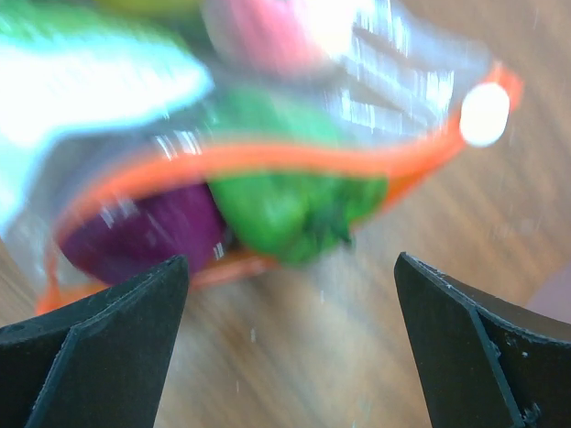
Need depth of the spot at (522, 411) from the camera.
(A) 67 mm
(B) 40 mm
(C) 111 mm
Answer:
A
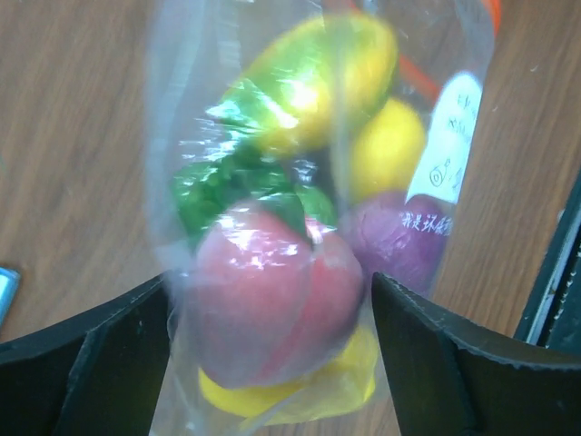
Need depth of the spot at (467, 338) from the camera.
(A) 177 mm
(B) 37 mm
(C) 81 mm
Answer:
C
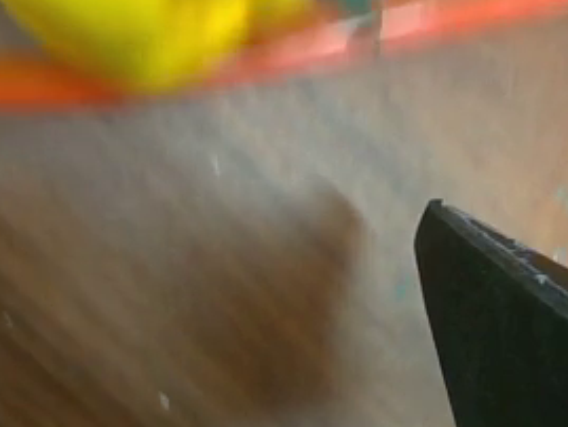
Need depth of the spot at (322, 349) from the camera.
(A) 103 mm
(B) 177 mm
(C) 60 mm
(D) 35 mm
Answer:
B
